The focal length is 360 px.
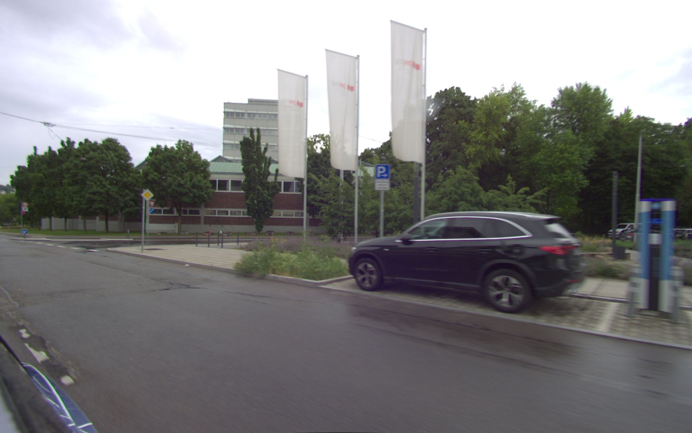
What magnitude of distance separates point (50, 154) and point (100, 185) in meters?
26.5

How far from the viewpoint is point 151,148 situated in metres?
43.5

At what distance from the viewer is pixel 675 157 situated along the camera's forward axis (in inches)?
1709

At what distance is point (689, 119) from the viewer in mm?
65419

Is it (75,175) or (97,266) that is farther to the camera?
(75,175)

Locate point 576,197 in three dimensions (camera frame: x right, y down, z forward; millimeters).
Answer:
(29577, -2194, 45104)

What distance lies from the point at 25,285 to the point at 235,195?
4210cm

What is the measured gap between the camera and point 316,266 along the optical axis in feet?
31.9

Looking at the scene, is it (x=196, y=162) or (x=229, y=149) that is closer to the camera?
(x=196, y=162)

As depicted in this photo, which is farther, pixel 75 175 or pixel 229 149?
pixel 229 149

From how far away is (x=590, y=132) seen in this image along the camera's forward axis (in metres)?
41.8

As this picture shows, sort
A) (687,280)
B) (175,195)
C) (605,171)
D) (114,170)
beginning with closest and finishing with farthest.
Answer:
(687,280), (175,195), (605,171), (114,170)

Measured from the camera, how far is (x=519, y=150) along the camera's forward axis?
46.4m

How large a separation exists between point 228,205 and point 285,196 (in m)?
7.76

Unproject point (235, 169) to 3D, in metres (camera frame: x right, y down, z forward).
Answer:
(-14.79, -6.29, 50.76)

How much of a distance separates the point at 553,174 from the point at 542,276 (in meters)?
43.7

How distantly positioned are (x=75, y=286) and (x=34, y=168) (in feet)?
284

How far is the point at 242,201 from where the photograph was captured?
49.2 metres

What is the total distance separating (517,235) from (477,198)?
63.4 ft

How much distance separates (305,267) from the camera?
9589mm

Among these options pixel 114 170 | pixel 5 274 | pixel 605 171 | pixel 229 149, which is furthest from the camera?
pixel 229 149

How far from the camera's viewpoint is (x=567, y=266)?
5.43m

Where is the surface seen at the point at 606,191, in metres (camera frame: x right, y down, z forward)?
(32.71, -2.91, 44.28)
